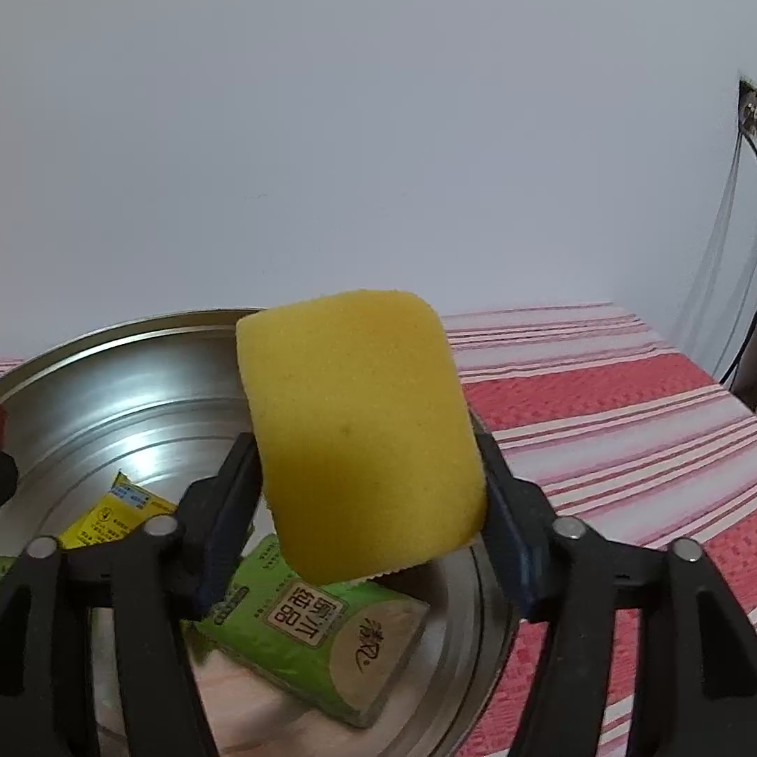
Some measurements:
The yellow sponge is the target. Does the yellow cracker packet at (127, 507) need to go farther from the camera or closer to it to reach it? Answer with one word.
closer
depth check: moving the red-and-white striped cloth at (634, 443) to the green tissue pack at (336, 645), does it go closer to the camera or farther from it?
closer
To reach the green tissue pack in this image, which way should the yellow cracker packet go vertically?
down
Using the green tissue pack as the anchor, which vertical direction in the image is the red-and-white striped cloth at (634, 443)? Answer up or down.
up
Find the red-and-white striped cloth at (634, 443) in the image. Is the green tissue pack to the right or left of it?
left
Moving the yellow sponge horizontally to reach the yellow cracker packet: right or left?
left
When the yellow sponge is moved to the green tissue pack, is the motion up or down in the image?
down
So the gripper opens to 2.2 cm. Is the yellow sponge too wide for it? True or false?
true
